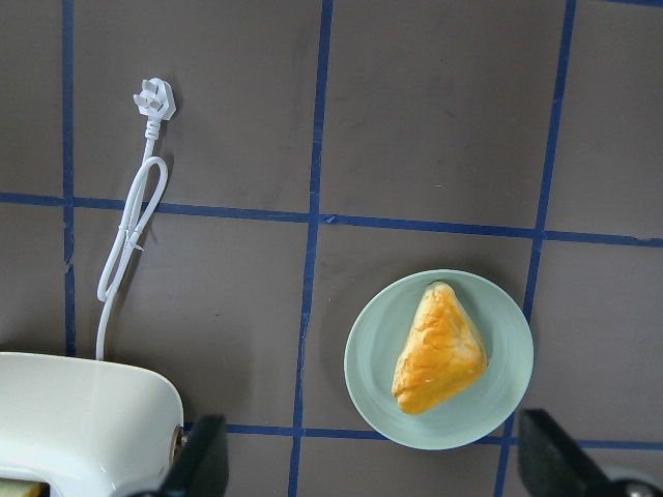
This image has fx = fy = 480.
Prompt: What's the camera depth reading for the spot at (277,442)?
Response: Close to 53.5 centimetres.

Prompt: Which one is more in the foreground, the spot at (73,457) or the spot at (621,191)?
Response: Closer: the spot at (73,457)

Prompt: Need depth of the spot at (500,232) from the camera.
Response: Looks like 50.4 centimetres.

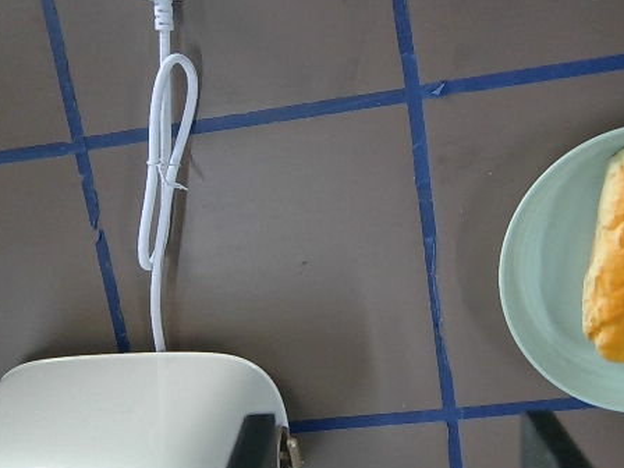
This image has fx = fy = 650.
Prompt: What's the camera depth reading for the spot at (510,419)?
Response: Close to 48.1 centimetres.

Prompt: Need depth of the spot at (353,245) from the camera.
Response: Looks like 46.8 centimetres.

